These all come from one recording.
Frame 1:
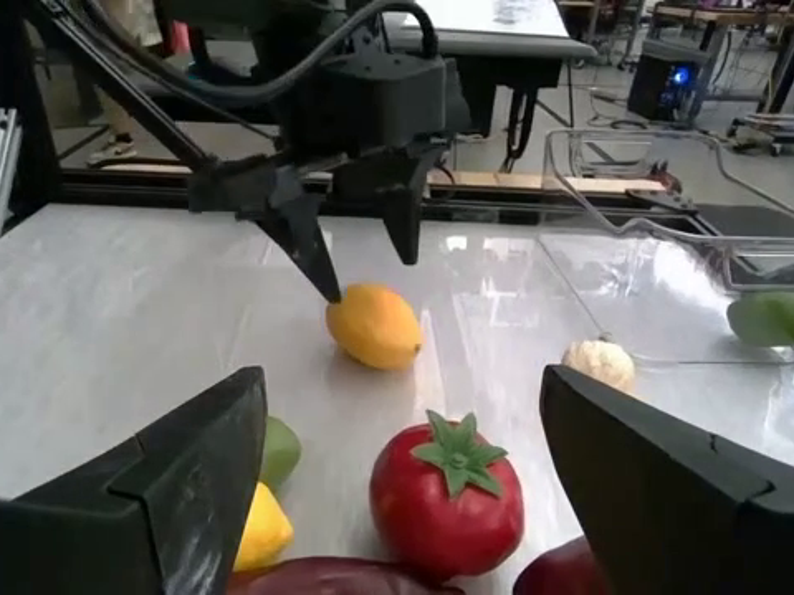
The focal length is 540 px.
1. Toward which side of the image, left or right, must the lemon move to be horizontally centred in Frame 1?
right
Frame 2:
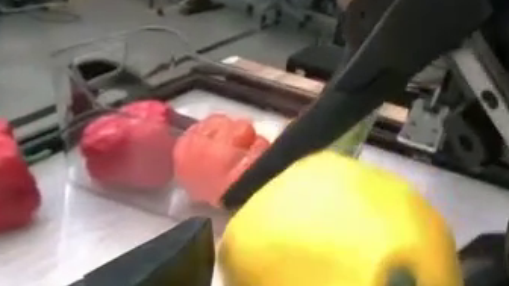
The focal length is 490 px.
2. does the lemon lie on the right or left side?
right
